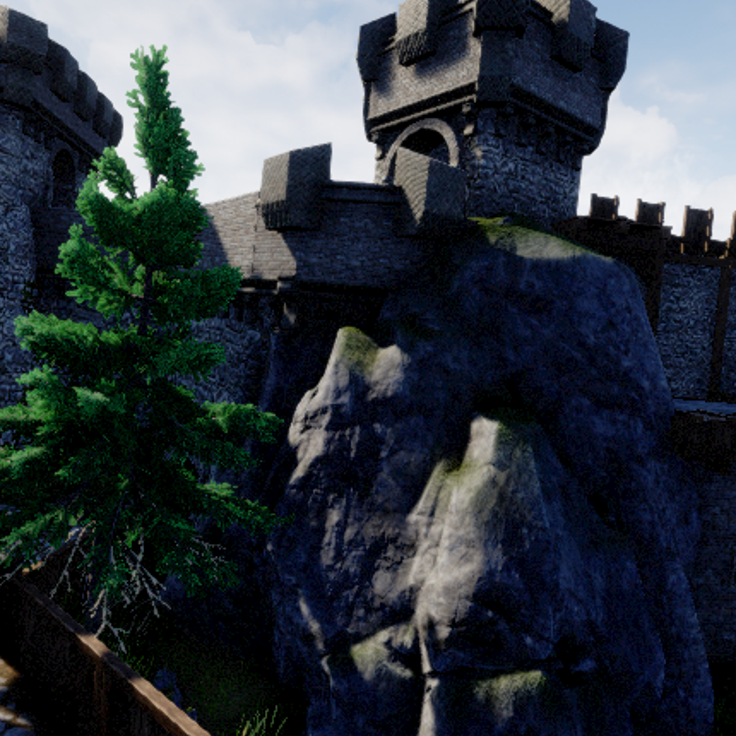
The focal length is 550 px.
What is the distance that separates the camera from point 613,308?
13.2m

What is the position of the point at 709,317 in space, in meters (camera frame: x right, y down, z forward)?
(12.70, -1.97, 20.74)

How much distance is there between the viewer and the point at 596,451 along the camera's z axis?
11985 millimetres

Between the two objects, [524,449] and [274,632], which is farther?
[274,632]

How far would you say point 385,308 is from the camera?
43.6 ft

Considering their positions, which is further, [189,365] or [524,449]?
[524,449]

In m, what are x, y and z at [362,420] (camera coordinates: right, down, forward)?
(-0.15, 1.06, 11.67)

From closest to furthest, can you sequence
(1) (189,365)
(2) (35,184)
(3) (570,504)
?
1. (1) (189,365)
2. (3) (570,504)
3. (2) (35,184)

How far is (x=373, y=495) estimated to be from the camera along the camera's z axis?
1109 centimetres

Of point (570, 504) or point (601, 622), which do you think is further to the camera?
point (570, 504)

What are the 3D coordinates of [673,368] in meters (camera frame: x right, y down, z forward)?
(11.30, -0.05, 20.73)

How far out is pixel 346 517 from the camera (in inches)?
435

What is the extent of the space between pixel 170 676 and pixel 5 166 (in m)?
19.4

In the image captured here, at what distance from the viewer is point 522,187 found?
1614cm

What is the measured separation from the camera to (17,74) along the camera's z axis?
19225 mm

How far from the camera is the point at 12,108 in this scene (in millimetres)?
19852

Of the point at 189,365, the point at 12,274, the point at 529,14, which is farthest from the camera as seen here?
the point at 12,274

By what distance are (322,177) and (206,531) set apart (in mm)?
9313

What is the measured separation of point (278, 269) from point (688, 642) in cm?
1236

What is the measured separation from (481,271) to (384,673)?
8645 mm

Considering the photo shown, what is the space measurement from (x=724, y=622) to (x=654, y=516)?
424 cm

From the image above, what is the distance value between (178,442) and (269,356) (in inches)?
219

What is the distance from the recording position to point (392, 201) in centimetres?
1328
